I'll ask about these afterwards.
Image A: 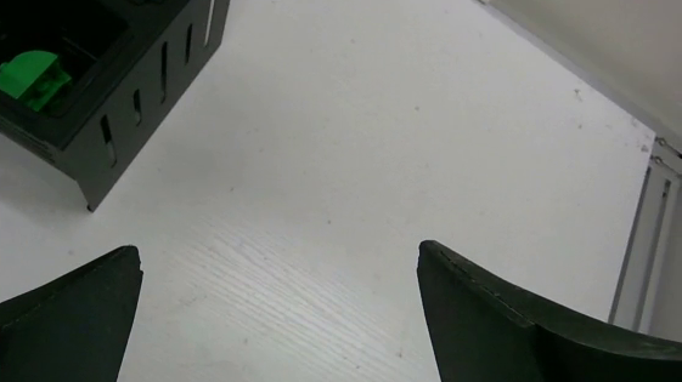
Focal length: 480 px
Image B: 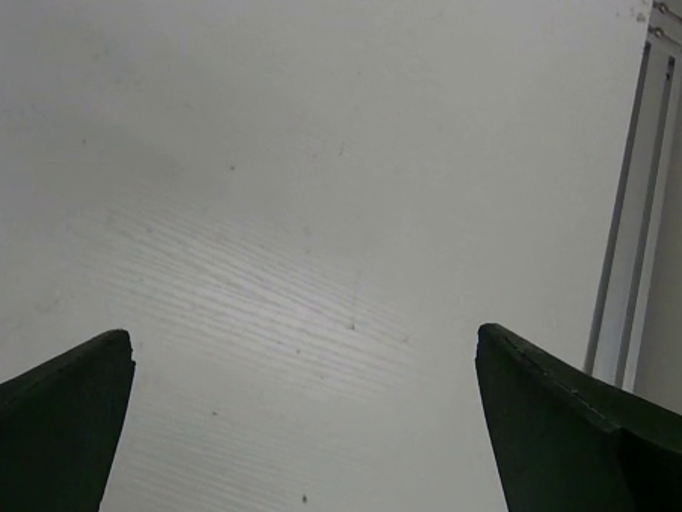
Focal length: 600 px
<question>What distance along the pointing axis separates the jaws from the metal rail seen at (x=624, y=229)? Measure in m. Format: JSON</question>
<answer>{"result_m": 0.247}</answer>
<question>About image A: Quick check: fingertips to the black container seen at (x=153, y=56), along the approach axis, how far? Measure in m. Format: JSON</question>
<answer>{"result_m": 0.170}</answer>
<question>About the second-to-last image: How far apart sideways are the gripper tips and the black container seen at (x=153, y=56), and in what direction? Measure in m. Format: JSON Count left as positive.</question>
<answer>{"left_m": 0.080}</answer>
